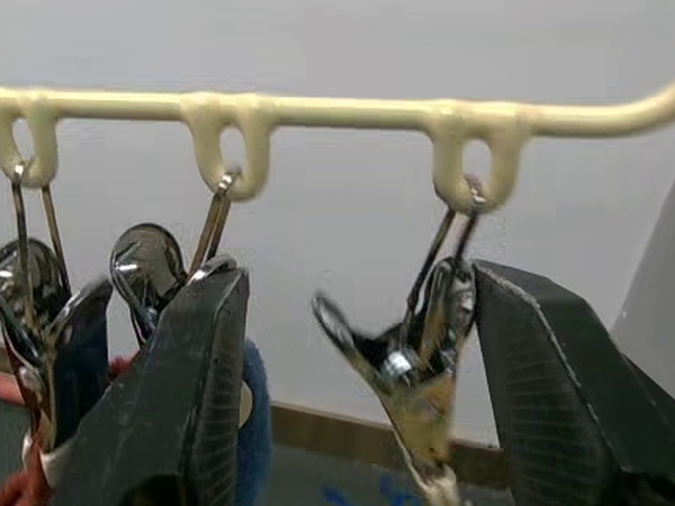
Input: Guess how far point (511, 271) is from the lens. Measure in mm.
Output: 99
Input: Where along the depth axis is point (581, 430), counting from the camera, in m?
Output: 0.068
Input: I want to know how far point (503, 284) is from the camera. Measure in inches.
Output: 3.7
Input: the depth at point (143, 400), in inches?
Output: 2.7
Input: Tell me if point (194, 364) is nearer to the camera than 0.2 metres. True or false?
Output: True
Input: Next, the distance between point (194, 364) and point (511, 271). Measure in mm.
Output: 53
